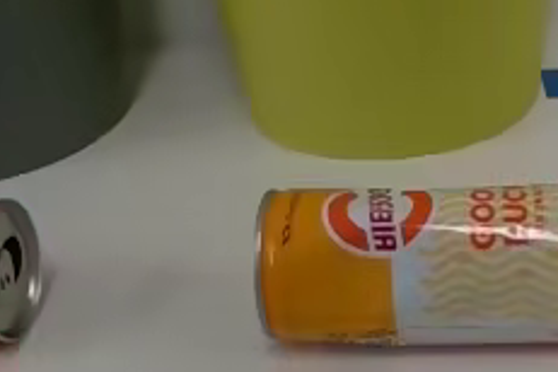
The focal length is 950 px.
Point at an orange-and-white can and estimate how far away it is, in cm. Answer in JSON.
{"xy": [465, 259], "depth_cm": 29.9}
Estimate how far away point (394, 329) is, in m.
0.311
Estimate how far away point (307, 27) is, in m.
0.420
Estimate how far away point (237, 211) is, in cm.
42.0
